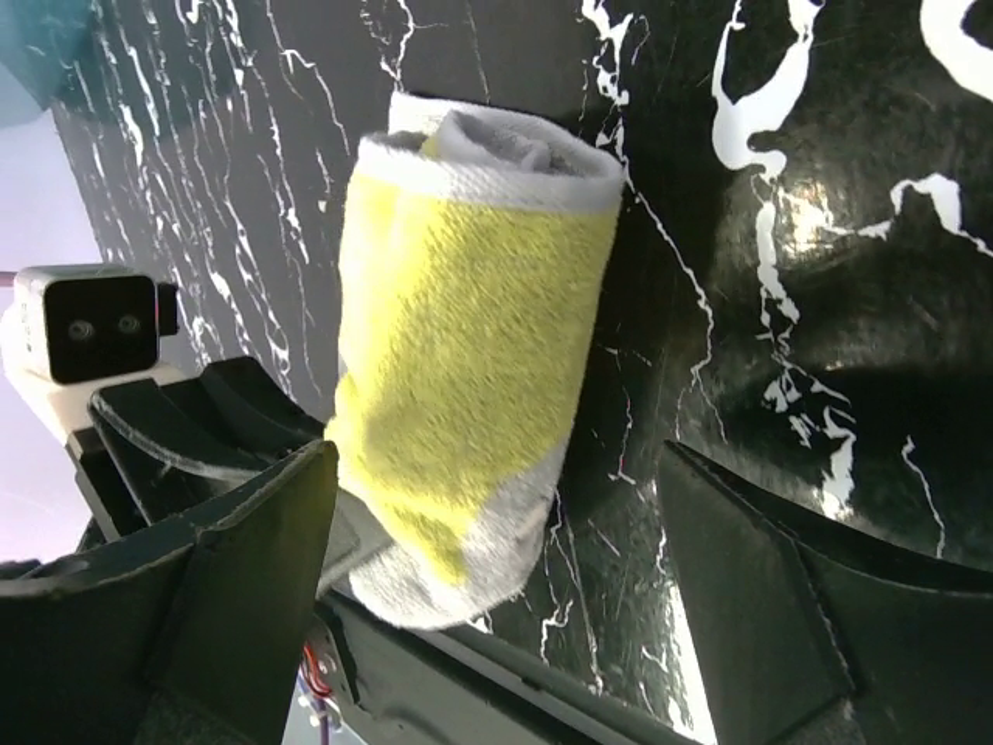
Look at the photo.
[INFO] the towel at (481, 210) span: 5.9 inches
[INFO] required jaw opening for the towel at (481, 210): 2.5 inches
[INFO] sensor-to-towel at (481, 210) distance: 5.0 inches
